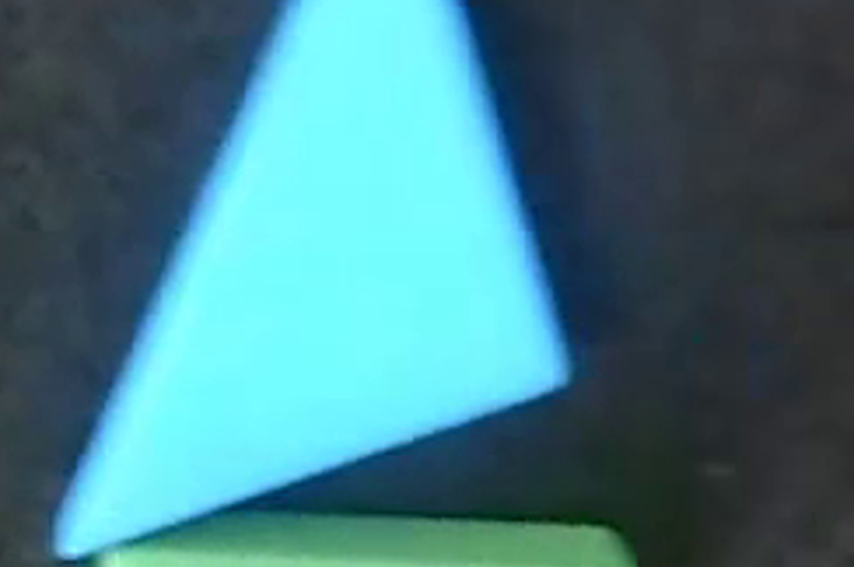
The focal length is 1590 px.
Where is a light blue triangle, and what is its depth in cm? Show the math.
Pixel: (351, 302)
Opposite edges: (208, 181), (560, 337)
Apparent size = sqrt((560 - 208)^2 + (337 - 181)^2) = 385 px
True size: about 2.4 cm
Depth = focal length * true size / apparent size = 1590 * 2.4 / 385 = 9.9 cm
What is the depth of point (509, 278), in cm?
9.9
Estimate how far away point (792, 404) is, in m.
0.104
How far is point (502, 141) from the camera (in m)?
0.098
